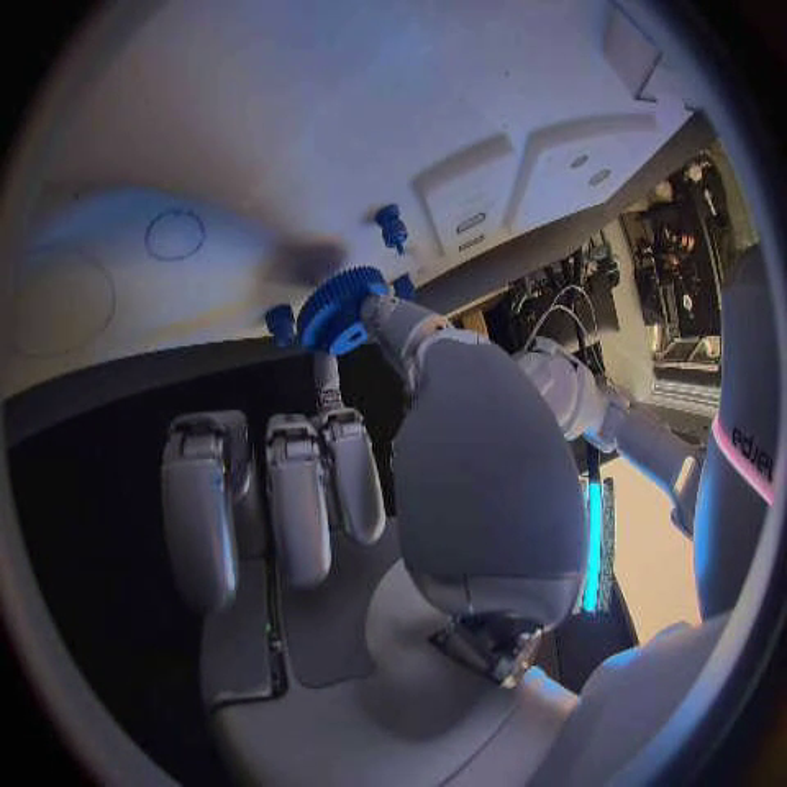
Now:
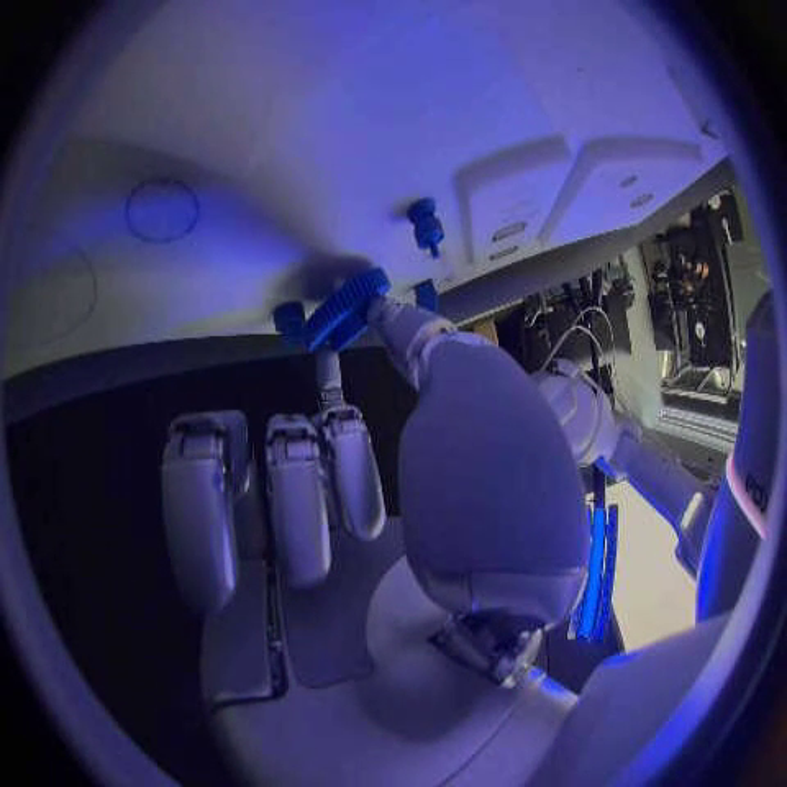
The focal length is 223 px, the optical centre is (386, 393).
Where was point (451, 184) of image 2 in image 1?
[410, 188]
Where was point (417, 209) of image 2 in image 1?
[383, 213]
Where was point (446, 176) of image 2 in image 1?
[405, 183]
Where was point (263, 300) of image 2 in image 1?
[257, 304]
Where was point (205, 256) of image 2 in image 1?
[210, 267]
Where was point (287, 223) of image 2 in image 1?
[276, 236]
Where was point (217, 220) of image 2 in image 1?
[220, 237]
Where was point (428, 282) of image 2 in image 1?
[404, 277]
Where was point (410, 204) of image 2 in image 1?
[377, 209]
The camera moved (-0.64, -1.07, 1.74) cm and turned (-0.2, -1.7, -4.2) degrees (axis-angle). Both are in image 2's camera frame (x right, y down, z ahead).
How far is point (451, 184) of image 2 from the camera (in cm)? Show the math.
Same point in image 1: (410, 188)
Lens distortion: too large to triangulate
Depth ≈ 7.7 cm
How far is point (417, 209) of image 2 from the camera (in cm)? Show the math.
Same point in image 1: (383, 213)
Lens distortion: too large to triangulate
Depth ≈ 8.6 cm
